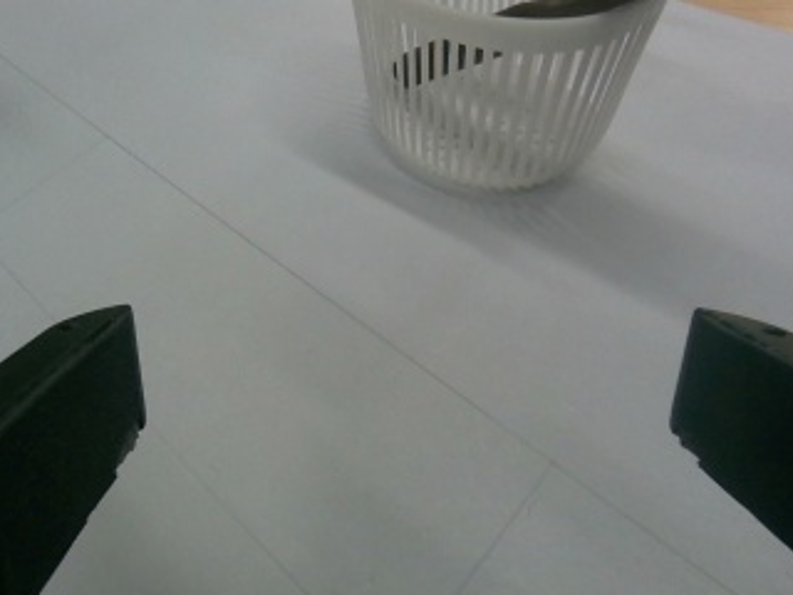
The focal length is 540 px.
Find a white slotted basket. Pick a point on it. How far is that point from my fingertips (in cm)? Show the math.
Where the fingertips would meet: pixel (398, 328), depth ≈ 11.2 cm
White slotted basket: pixel (496, 88), depth ≈ 21.7 cm
Forward = object depth - fingertip depth = 21.7 - 11.2 = 10.5 cm
Right of the fingertips ≈ 4.8 cm
Down from the fingertips ≈ -9.1 cm
Total distance = √(forward² + right² + down²) = √(10.5² + 4.8² + (-9.1)²) = 14.7 cm
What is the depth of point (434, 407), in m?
0.215
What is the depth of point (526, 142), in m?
0.238
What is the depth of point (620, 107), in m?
0.293
